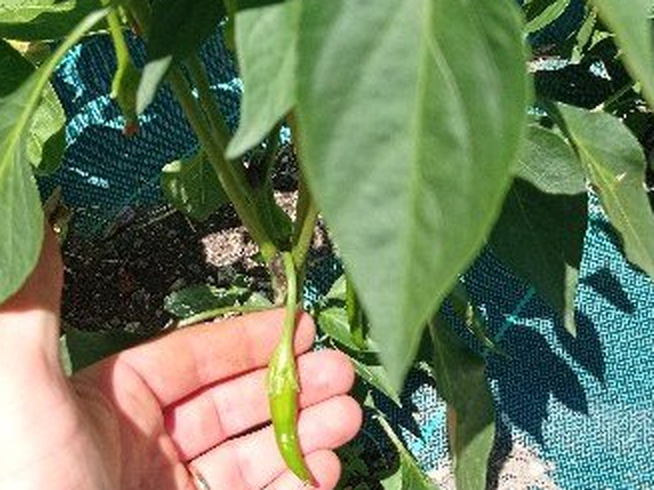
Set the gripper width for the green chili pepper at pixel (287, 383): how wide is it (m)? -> 0.011 m
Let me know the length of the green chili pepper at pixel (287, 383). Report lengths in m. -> 0.078 m
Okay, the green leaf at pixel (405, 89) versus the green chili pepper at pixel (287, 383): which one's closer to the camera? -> the green leaf
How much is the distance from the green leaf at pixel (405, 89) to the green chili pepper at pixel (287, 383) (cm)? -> 23.7 cm
